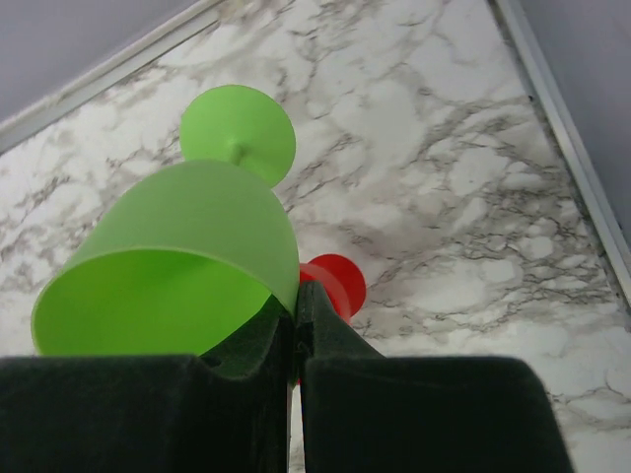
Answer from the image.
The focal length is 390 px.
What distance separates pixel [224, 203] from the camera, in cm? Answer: Depth: 13.1 cm.
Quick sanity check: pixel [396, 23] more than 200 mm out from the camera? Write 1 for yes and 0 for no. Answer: 1
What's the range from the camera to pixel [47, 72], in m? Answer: I'd say 0.471 m.
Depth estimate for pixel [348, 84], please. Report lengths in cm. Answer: The camera is 40.7 cm from pixel [348, 84].
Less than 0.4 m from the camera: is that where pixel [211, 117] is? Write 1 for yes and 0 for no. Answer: 1
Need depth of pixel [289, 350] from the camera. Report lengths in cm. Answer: I'd say 8.3 cm.
